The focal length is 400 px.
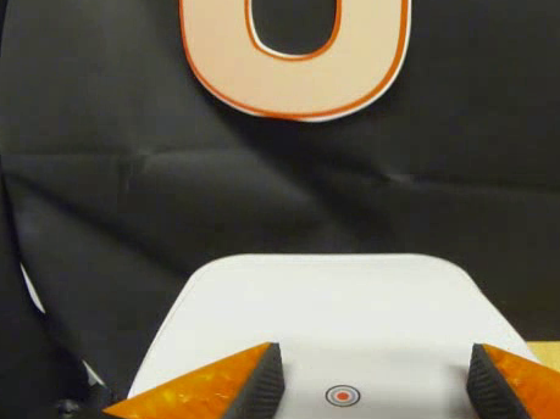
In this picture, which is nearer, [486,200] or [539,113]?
[539,113]

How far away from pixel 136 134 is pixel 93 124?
82mm

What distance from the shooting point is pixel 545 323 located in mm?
421

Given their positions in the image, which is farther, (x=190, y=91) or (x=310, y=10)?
(x=190, y=91)

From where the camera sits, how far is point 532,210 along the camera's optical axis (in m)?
0.345

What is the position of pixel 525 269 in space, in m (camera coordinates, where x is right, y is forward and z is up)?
(0.280, 0.386, -0.089)

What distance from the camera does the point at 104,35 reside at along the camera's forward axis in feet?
1.478

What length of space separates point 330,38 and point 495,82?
16.7 centimetres

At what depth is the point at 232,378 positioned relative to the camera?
127 mm

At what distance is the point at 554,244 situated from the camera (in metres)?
0.356

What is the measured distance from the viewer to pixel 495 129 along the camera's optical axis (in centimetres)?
32.1

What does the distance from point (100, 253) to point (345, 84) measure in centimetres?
51.8

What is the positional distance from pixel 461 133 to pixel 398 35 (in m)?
0.124

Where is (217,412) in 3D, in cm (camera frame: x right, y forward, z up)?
(-2.2, 10.3, -6.9)

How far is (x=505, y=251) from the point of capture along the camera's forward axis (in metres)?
0.382

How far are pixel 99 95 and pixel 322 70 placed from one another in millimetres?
334

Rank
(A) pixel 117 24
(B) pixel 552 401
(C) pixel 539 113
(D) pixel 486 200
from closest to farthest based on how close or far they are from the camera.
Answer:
(B) pixel 552 401 → (C) pixel 539 113 → (D) pixel 486 200 → (A) pixel 117 24

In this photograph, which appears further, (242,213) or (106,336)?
(106,336)

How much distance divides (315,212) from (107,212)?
1.111 ft

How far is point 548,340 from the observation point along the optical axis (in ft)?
1.439

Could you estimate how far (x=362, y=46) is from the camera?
325 mm

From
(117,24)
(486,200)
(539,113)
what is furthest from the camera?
(117,24)

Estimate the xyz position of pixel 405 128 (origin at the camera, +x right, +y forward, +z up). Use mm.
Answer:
(122, 359, 90)
